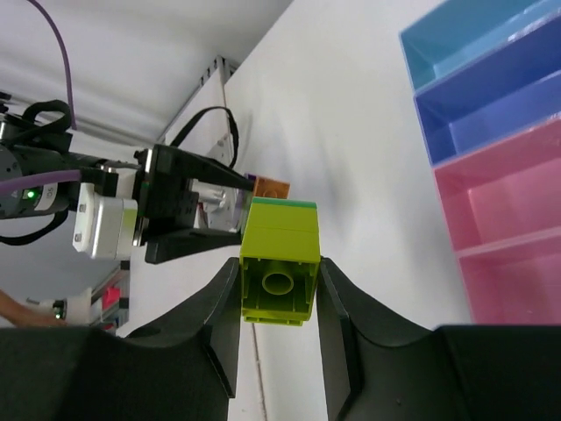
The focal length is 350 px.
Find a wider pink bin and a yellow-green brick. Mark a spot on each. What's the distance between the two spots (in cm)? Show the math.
Wider pink bin: at (501, 189), depth: about 30.7 cm
Yellow-green brick: at (279, 254), depth: about 13.5 cm
Gap across the image: about 20.0 cm
Depth gap = 30.7 - 13.5 = 17.2 cm
Straight-line distance = sqrt(gap across the image^2 + depth gap^2) = sqrt(20.0^2 + 17.2^2) = 26.4 cm
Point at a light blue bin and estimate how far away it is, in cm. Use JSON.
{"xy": [462, 30], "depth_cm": 33.2}
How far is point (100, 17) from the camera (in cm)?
70.0
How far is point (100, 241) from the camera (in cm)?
21.8
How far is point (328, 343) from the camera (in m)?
0.11
